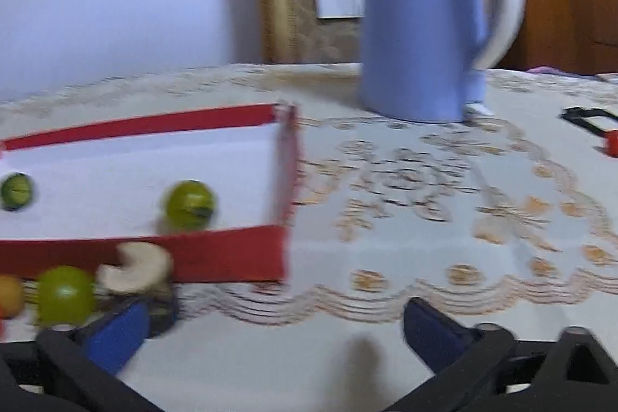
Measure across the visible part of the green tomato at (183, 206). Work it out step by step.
Physical span ≈ 3.3 cm
Edge pixels: (161, 206), (216, 206)
Span in pixels = 216 - 161 = 55 px
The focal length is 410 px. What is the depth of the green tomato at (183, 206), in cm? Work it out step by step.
Distance from the camera = focal length × physical span / span in pixels = 410 × 3.3 / 55 = 24.6 cm
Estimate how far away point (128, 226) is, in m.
0.268
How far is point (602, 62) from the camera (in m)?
0.844
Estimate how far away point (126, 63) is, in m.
0.957
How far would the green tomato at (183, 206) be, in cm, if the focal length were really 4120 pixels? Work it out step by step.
Distance from the camera = focal length × physical span / span in pixels = 4120 × 3.3 / 55 = 247.2 cm
